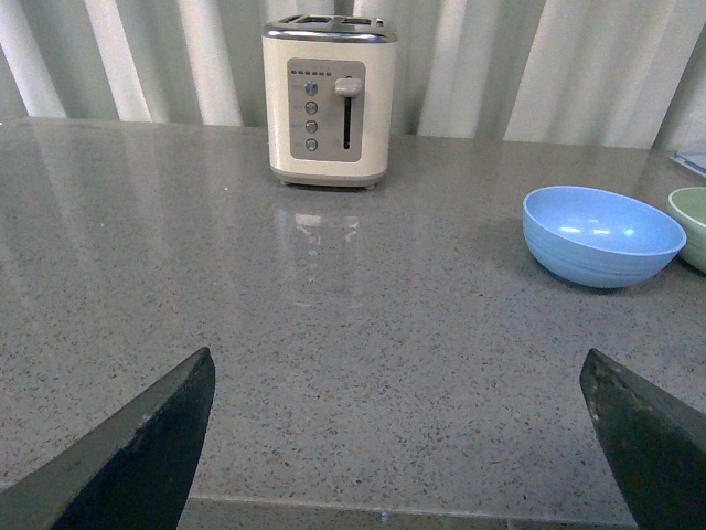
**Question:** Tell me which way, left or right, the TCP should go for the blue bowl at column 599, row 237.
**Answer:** Right

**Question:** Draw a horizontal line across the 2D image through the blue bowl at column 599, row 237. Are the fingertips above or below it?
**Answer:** Below

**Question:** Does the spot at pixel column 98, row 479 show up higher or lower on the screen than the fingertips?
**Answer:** Lower

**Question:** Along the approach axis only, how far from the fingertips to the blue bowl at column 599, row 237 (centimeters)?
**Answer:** 31.0 cm

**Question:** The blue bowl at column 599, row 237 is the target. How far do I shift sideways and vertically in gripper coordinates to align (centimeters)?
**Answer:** 23.4 cm to the right, 11.7 cm down

